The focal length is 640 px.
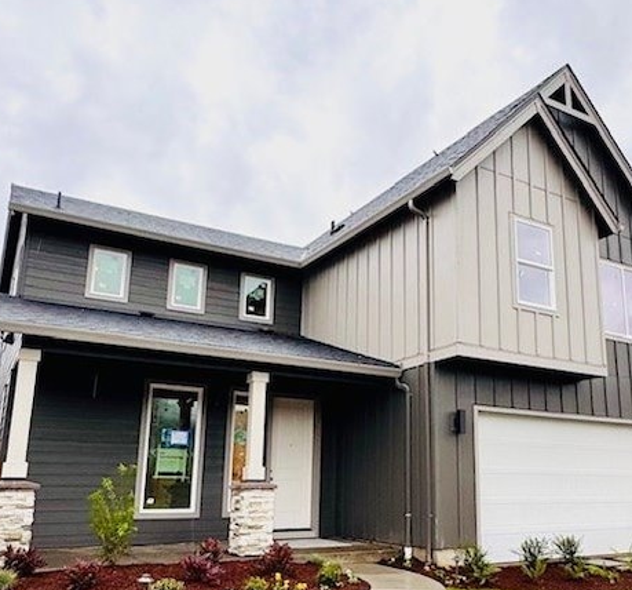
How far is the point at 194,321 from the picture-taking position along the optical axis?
11.4 m

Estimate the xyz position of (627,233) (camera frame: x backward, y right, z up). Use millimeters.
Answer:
(-11870, 5976, 1178)

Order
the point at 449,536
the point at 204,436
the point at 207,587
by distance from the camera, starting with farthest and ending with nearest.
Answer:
the point at 204,436 → the point at 449,536 → the point at 207,587

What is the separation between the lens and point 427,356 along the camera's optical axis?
909 centimetres

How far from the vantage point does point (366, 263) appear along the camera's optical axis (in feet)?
36.0

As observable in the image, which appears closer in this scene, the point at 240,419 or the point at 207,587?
the point at 207,587

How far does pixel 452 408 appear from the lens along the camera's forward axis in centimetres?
891

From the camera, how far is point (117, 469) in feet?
30.9

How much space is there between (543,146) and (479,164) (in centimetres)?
166

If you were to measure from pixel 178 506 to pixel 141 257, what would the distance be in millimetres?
4351

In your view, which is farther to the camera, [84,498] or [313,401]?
[313,401]

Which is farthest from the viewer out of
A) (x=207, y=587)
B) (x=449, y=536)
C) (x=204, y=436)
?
(x=204, y=436)

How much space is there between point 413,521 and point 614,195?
746cm

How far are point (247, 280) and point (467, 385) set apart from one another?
5000mm

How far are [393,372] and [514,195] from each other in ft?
11.1

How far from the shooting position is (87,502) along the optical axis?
9111mm

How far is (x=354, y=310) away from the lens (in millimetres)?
11104

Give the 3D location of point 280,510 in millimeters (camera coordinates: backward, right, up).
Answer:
(-10284, -565, -3464)

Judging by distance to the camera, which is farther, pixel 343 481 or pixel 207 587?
pixel 343 481

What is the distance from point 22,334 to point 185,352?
189cm

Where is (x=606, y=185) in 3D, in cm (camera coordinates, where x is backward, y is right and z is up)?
(-1192, 559, 211)

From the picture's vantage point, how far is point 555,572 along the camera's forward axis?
808cm

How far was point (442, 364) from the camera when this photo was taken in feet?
29.4
